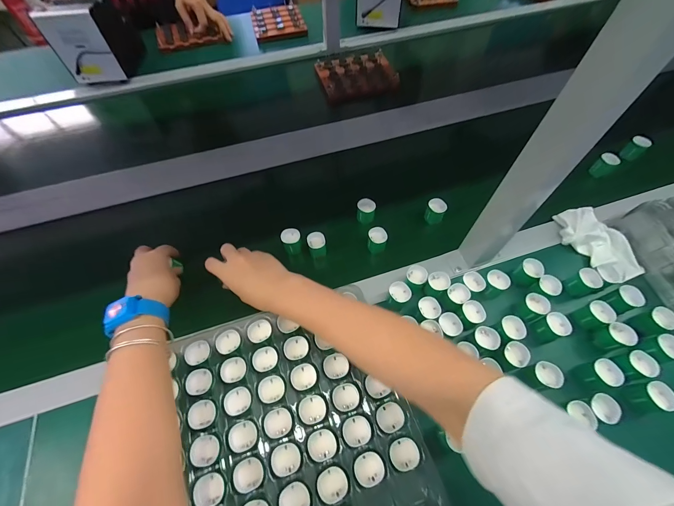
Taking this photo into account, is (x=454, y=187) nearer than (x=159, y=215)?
Yes

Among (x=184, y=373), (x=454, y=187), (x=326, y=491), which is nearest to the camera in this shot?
(x=326, y=491)

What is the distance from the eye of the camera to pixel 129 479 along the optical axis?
213 millimetres

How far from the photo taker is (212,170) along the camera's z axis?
77.8 centimetres

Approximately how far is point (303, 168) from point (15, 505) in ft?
2.438

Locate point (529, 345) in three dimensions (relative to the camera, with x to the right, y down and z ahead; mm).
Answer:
(267, 128, 406)

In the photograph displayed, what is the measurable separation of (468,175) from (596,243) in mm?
231

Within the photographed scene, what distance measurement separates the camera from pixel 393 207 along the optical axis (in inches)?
28.25

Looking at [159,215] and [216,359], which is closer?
[216,359]

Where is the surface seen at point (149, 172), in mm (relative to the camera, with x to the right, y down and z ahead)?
(-478, -206, 742)

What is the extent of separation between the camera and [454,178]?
23.31 inches

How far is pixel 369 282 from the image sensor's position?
0.441 m

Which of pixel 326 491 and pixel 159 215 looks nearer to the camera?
pixel 326 491

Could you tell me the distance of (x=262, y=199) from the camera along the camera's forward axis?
827 mm

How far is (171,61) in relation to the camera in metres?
0.847

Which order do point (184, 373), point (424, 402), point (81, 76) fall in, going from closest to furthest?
point (424, 402), point (184, 373), point (81, 76)

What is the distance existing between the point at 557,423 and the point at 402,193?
1.852ft

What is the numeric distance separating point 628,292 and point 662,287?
83 mm

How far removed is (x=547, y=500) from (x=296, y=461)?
0.764 ft

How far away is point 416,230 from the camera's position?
0.682m

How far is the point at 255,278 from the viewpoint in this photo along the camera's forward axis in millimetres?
356

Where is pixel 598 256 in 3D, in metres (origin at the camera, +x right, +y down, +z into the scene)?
(0.407, 0.006, 0.455)

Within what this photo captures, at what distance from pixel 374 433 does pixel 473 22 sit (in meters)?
1.077
